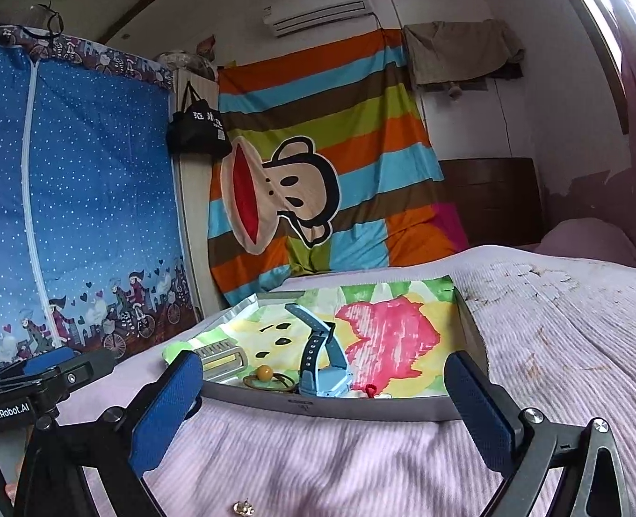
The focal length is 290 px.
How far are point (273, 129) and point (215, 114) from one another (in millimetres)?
415

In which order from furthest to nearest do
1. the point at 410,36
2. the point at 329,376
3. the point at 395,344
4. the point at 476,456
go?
the point at 410,36 → the point at 395,344 → the point at 329,376 → the point at 476,456

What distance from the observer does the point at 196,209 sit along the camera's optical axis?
1.425m

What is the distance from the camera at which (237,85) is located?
5.308ft

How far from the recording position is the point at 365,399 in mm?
208

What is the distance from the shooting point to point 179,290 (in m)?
1.207

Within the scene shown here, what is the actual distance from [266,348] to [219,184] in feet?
4.429

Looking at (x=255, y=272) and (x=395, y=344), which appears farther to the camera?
(x=255, y=272)

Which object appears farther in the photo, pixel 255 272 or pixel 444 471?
pixel 255 272

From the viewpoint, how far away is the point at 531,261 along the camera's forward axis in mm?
404

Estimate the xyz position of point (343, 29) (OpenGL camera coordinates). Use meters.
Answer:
(0.179, 1.636, -1.563)

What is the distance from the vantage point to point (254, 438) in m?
0.211

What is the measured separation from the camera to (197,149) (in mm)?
1288

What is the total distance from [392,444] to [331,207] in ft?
4.642

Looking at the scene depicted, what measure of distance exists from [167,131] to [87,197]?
587mm

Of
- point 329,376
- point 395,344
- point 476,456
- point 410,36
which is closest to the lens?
point 476,456

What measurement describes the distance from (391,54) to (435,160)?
0.792m

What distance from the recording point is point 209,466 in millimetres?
179

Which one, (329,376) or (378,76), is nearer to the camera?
(329,376)

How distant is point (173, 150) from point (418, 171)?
126.1 centimetres

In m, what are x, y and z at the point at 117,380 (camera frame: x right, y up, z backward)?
(-0.254, -0.150, -0.273)

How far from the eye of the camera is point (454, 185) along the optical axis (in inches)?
58.18

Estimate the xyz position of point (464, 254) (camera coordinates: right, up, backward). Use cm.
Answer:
(28.7, 1.0, -51.4)
